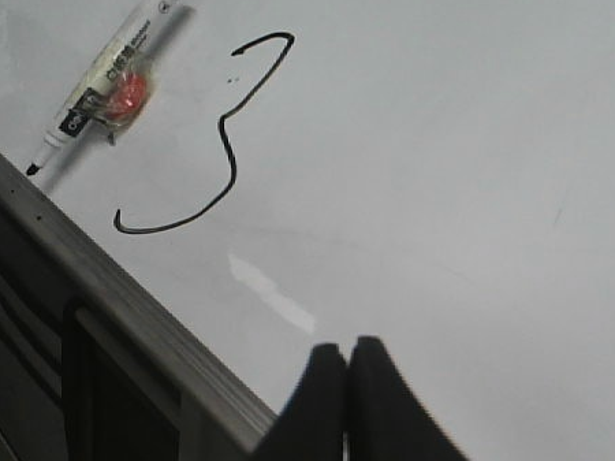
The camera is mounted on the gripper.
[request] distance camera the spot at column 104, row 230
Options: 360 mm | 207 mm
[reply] 360 mm
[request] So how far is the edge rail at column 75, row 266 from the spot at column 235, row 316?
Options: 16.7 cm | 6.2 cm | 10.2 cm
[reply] 10.2 cm
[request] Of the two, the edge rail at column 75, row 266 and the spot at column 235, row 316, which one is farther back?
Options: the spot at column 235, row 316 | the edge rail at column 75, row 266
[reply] the edge rail at column 75, row 266
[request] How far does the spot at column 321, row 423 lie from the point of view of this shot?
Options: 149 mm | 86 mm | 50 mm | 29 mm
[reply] 86 mm
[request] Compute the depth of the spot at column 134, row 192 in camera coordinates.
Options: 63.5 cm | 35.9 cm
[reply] 35.9 cm
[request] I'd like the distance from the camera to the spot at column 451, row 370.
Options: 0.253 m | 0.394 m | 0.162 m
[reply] 0.253 m
